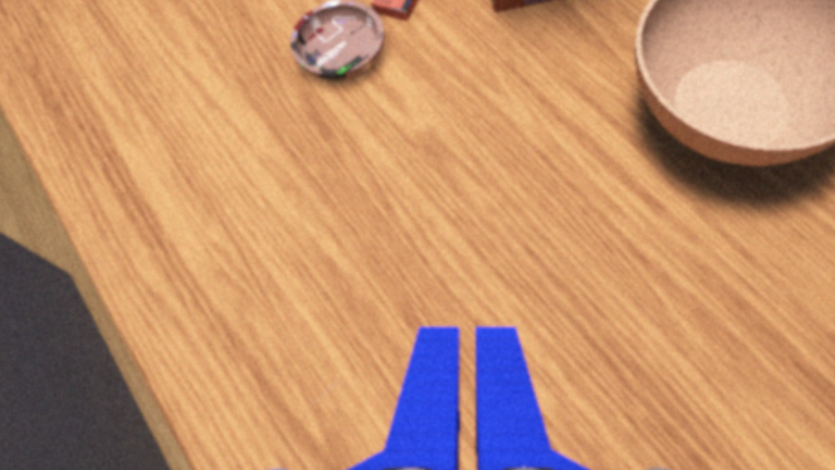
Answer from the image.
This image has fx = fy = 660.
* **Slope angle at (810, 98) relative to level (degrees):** 46
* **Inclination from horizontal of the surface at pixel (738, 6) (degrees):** 60
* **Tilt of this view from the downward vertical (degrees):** 26
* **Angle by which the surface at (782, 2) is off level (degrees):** 68
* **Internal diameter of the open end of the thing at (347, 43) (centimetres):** 5
